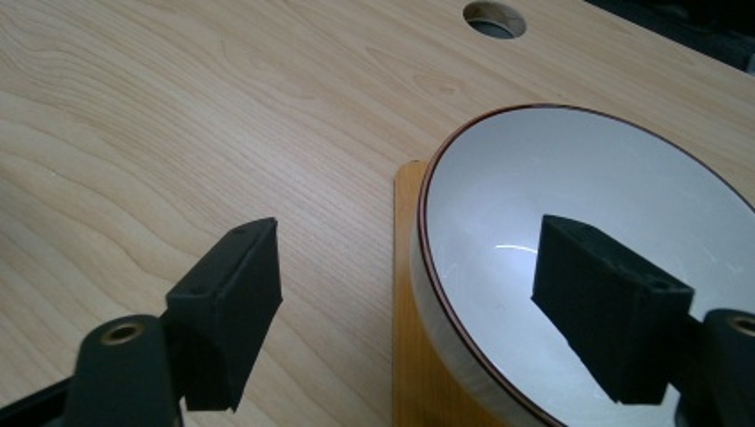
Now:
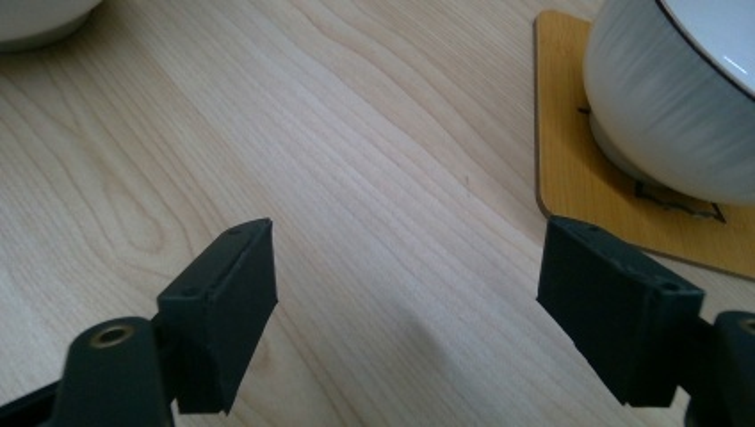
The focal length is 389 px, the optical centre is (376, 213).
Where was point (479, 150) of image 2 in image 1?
[324, 384]
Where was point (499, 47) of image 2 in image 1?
[353, 225]
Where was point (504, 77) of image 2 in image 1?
[358, 267]
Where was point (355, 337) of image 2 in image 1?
out of view
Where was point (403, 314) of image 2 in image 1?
out of view
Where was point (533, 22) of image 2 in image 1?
[393, 180]
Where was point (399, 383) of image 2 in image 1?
out of view
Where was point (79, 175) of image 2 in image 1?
out of view
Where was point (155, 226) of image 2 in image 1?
out of view
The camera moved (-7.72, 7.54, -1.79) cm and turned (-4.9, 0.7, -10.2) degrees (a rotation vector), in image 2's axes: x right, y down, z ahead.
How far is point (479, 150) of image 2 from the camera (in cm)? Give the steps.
Same point in image 1: (324, 384)
Lens distortion: small
Corrected for the turn = (324, 384) rotated by (4.9, -0.7, 10.2) degrees = (295, 334)
Disparity in x = 295 - 479 = -184 px
Pixels from centre = 295 - 376 = -81 px
Depth = (focal length · move right - pixels from centre · move ahead) / disparity = (389 · (-7.72) - (-81) · (-1.79)) / (-184) = (-3003.08 - 144.99) / (-184) = -3148.07 / (-184) = 17.1 cm
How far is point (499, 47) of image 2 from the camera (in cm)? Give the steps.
Same point in image 1: (353, 225)
Lens distortion: small
Corrected for the turn = (353, 225) rotated by (4.9, -0.7, 10.2) degrees = (349, 187)
Disparity in x = 349 - 499 = -150 px
Pixels from centre = 349 - 376 = -27 px
Depth = (focal length · move right - pixels from centre · move ahead) / disparity = (389 · (-7.72) - (-27) · (-1.79)) / (-150) = (-3003.08 - 48.33) / (-150) = -3051.41 / (-150) = 20.3 cm
